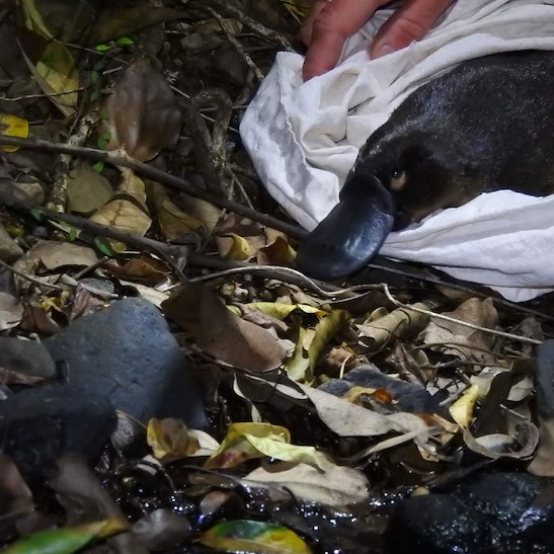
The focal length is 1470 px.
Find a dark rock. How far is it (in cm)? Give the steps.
Position in the image: (130, 362)
Edges: (71, 325), (205, 412)
Size in the image = sqrt((205 - 71)^2 + (412 - 325)^2) = 160 px
Physical size ≈ 8.8 cm
Distance from the camera = focal length * physical size / size in the image = 1470 * 8.8 / 160 = 80.9 cm
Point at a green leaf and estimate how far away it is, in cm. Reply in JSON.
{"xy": [56, 544], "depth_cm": 70.3}
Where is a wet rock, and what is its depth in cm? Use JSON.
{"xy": [488, 526], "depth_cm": 77.1}
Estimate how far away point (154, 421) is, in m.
0.794
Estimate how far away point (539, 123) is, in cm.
104.2
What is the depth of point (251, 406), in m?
0.841
